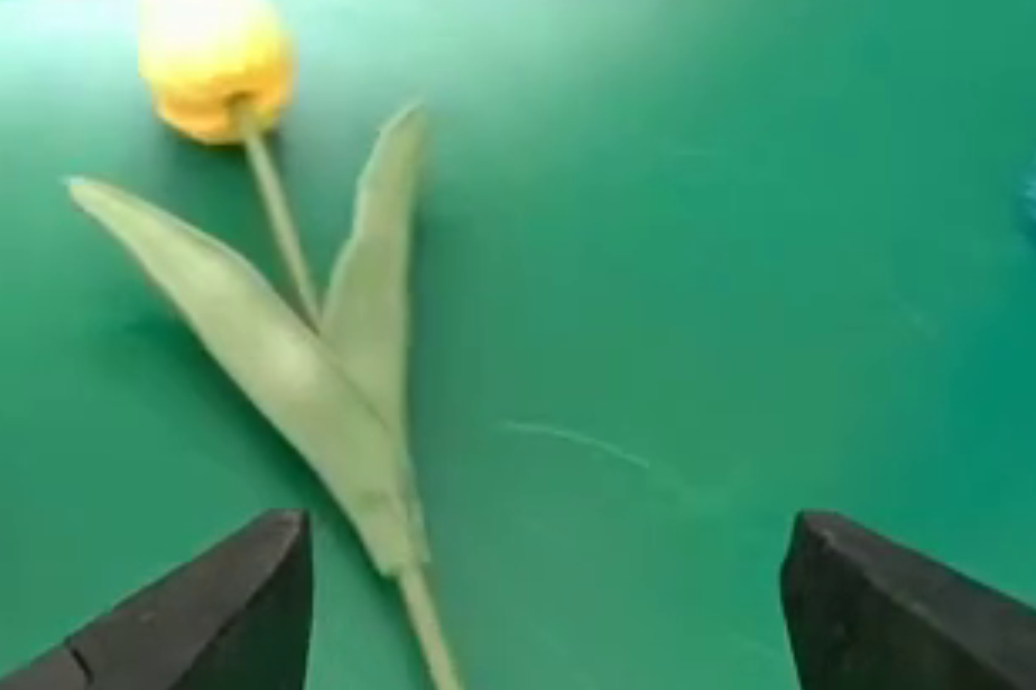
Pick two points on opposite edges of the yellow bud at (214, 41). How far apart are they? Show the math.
Physical size ≈ 3.4 cm
Endpoints: (142, 74), (277, 14)
Size in pixels = √((277 - 142)² + (74 - 14)²) = 148 px
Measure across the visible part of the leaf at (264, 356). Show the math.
Physical size ≈ 1.6 cm
Endpoints: (236, 381), (303, 325)
Size in pixels = √((303 - 236)² + (381 - 325)²) = 87 px
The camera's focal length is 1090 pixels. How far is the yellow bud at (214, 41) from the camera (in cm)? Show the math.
Depth = focal length × physical size / size in pixels = 1090 × 3.4 / 148 = 25.0 cm
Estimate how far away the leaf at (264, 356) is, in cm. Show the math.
Depth = focal length × physical size / size in pixels = 1090 × 1.6 / 87 = 20.0 cm
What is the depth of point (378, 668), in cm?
18.1
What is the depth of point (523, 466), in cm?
20.9
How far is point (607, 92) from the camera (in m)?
0.287
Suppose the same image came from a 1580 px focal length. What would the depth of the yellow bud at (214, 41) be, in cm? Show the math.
Depth = focal length × physical size / size in pixels = 1580 × 3.4 / 148 = 36.3 cm
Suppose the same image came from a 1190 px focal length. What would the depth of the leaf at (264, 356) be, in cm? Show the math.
Depth = focal length × physical size / size in pixels = 1190 × 1.6 / 87 = 21.9 cm
